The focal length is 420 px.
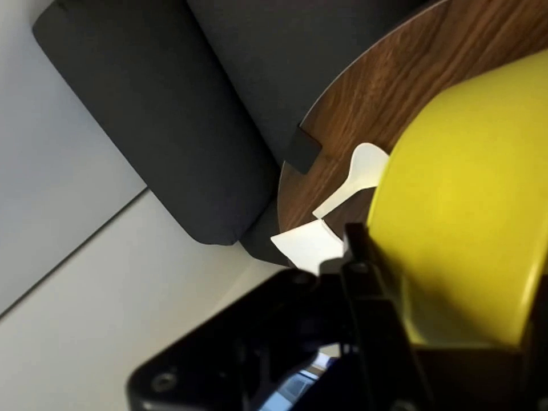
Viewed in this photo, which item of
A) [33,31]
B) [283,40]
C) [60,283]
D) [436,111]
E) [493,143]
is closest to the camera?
[493,143]

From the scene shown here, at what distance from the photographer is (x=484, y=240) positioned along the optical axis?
0.108 meters

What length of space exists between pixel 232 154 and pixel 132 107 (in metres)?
0.370

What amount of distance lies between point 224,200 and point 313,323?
5.021 feet

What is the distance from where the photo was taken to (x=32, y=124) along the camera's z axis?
144.9 centimetres

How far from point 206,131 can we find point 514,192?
1.444m

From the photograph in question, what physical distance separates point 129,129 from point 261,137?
473mm

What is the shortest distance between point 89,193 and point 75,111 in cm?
31.3

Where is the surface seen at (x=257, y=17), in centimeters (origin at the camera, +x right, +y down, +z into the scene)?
(-4.6, -52.5, 118.0)

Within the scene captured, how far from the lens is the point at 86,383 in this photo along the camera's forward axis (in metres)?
1.531

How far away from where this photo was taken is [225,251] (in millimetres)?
1933

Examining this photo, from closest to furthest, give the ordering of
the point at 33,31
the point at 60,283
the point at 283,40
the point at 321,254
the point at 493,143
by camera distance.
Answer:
the point at 493,143, the point at 321,254, the point at 283,40, the point at 33,31, the point at 60,283

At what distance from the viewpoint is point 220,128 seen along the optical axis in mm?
1512

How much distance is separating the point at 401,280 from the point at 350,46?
102.9 centimetres

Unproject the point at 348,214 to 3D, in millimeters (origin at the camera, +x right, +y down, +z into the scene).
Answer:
(71, 9, 394)

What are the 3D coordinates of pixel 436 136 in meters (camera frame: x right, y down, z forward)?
(0.057, -0.024, 0.143)

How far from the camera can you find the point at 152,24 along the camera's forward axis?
51.81 inches

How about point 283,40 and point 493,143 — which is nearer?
point 493,143

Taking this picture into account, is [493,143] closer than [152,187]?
Yes

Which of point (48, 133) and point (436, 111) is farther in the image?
point (48, 133)

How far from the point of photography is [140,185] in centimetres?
177.9

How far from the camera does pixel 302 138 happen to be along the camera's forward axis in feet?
1.177

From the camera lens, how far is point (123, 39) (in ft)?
4.229
